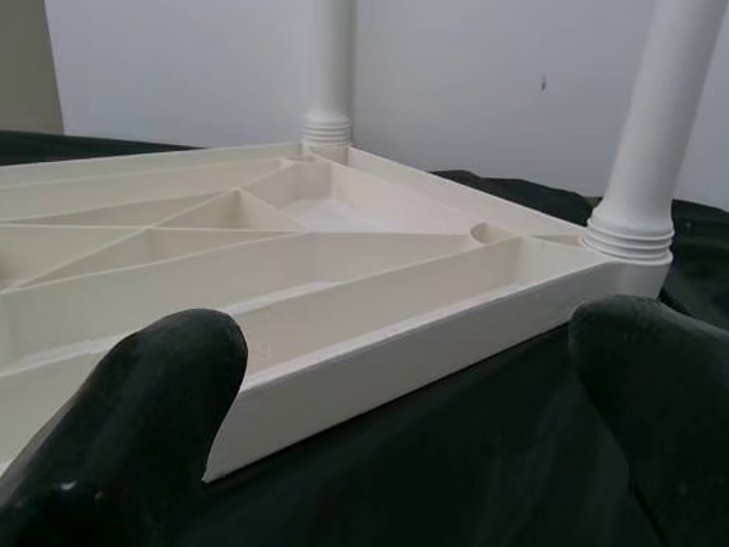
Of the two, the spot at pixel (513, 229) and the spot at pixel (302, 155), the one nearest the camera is the spot at pixel (513, 229).
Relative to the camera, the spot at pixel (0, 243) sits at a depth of 29.7 cm.
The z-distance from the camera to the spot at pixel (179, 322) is 8.8 cm.
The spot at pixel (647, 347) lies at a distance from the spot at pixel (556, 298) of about 22.1 cm.
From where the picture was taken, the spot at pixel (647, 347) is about 8.2 cm away.
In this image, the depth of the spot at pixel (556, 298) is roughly 29.5 cm.
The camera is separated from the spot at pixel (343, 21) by 51.3 cm.
